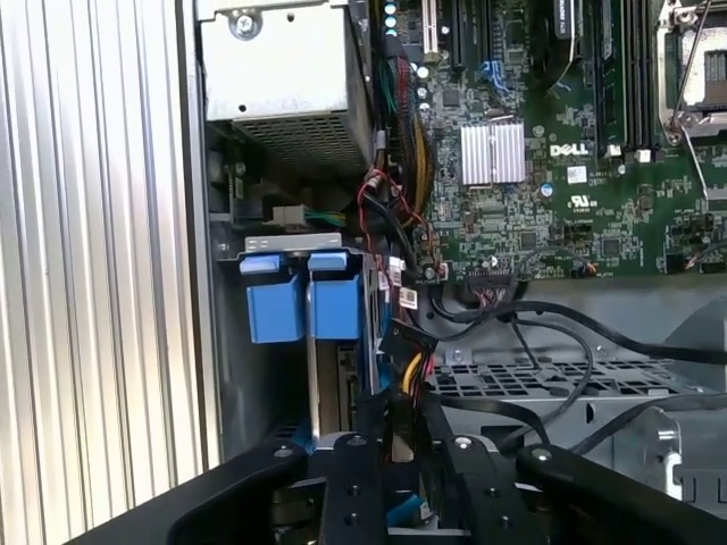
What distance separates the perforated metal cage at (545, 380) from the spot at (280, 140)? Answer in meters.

0.216

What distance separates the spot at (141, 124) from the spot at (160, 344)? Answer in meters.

0.183

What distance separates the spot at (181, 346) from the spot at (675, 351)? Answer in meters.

0.355

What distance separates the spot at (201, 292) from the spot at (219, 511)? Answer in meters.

0.124

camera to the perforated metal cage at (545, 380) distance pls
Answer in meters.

0.285

